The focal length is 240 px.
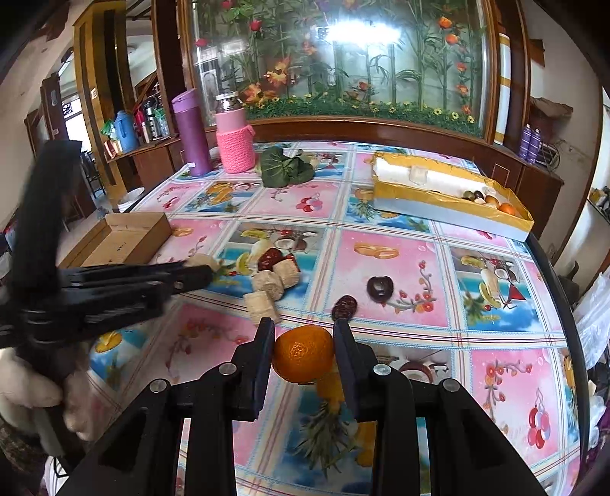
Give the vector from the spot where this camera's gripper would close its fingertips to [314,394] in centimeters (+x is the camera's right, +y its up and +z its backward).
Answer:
(0.9, -6.3, -2.9)

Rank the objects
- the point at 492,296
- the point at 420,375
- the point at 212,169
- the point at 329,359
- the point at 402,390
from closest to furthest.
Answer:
the point at 402,390 → the point at 329,359 → the point at 420,375 → the point at 492,296 → the point at 212,169

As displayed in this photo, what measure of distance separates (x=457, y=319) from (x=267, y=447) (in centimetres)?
20.4

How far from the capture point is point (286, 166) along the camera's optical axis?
16.26 inches

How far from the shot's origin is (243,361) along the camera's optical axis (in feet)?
0.270

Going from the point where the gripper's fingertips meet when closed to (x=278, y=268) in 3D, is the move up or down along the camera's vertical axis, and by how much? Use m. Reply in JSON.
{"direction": "up", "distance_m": 0.032}

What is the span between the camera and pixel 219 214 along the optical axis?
359mm

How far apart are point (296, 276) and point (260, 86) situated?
134.8cm

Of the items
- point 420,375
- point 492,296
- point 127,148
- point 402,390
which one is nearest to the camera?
point 402,390

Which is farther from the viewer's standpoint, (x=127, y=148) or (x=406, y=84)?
(x=127, y=148)

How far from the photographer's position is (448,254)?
0.839 ft

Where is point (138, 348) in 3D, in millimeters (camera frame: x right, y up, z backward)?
(-170, -88, -189)

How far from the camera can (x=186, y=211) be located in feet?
1.253

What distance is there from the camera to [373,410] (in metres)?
0.062

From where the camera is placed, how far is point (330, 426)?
0.138 m

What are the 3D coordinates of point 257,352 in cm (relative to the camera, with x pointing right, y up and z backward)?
(-1.8, -3.5, -8.7)

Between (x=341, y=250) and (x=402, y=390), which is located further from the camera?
(x=341, y=250)

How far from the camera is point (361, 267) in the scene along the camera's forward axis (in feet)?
0.827

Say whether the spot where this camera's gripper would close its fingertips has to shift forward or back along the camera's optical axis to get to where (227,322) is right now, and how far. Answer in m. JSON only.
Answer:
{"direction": "forward", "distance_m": 0.082}

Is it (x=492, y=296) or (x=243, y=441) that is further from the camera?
(x=492, y=296)

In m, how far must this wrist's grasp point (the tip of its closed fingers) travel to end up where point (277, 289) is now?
0.093

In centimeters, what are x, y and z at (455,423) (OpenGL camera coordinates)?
(4.4, -4.6, -4.4)

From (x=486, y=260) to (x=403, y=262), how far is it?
0.427ft

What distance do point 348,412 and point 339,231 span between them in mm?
217

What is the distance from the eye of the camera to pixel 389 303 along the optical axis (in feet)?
0.707

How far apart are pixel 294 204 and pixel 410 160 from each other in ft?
0.894

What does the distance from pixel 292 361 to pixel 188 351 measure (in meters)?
0.134
